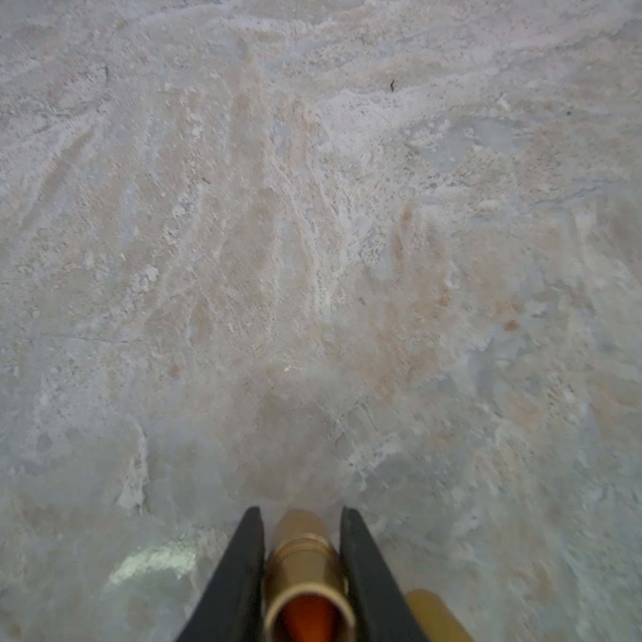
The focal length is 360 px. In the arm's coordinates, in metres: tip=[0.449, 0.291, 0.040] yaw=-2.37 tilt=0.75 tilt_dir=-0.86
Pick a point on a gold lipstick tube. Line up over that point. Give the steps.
Gold lipstick tube: at (305, 562)
Spot straight below the gripper: (309, 526)
Error right in the image ≈ -0.002 m
Error up in the image ≈ -0.002 m
Image right, in the arm's axes = (cos(yaw), sin(yaw)) = (cos(-2.37), sin(-2.37)) = (-0.717, -0.697)
Image up, in the arm's axes = (-sin(yaw), cos(yaw)) = (0.697, -0.717)
Move = error right × image right + error up × image up = -0.002 × (-0.717, -0.697) + (-0.002) × (0.697, -0.717) = (0.000, 0.003) m
Goal = tip + move = (0.449, 0.291) + (0.000, 0.003) = (0.449, 0.294) m
Distance to move = √(0.000² + 0.003²) = 0.003 m
Already lined up (within 0.02 m)? 0.003 < 0.02, so yes
